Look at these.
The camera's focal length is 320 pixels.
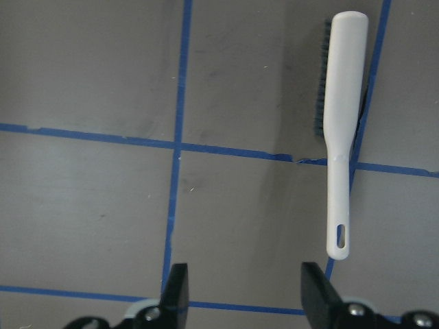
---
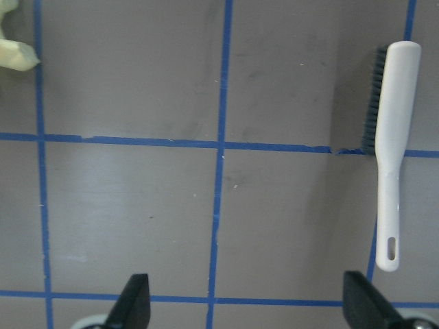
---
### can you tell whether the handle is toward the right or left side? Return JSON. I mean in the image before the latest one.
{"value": "right"}

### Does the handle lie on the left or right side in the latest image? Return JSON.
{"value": "right"}

